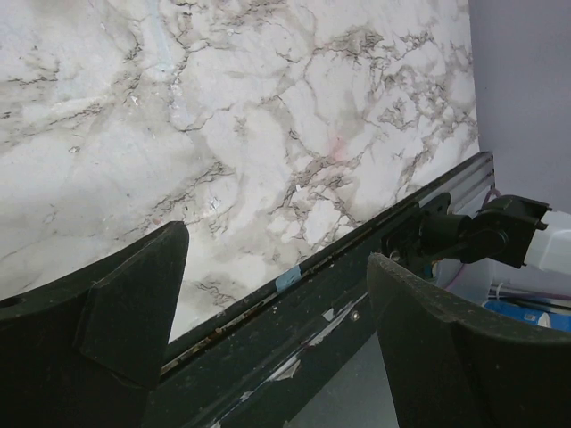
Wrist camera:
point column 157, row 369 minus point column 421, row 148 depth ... -39.3 cm.
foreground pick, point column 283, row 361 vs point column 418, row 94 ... Point column 283, row 361.
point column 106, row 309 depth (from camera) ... 8.5 cm.
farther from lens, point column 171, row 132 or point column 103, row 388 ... Point column 171, row 132.
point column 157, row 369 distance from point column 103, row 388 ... 3.7 cm.
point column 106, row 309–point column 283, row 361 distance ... 28.4 cm.
